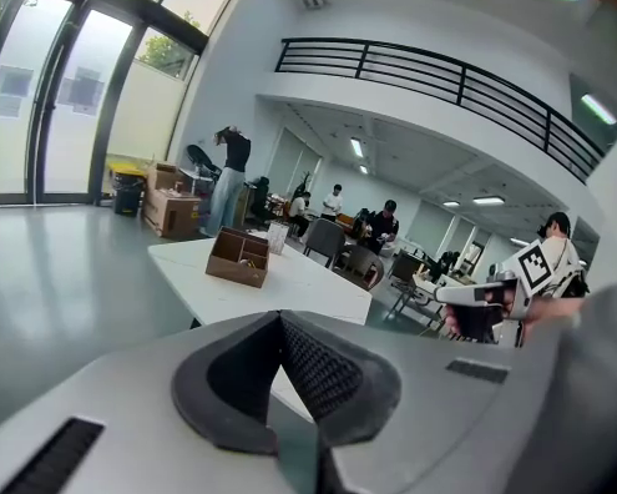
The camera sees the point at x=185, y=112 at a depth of 187 centimetres.
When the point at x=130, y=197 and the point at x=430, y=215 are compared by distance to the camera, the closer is the point at x=130, y=197.
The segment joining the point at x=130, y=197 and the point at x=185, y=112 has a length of 142 centimetres.
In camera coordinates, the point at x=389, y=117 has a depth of 213 centimetres.
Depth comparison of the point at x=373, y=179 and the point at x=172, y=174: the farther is the point at x=373, y=179.
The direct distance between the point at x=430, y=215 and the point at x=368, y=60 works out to 415 centimetres.
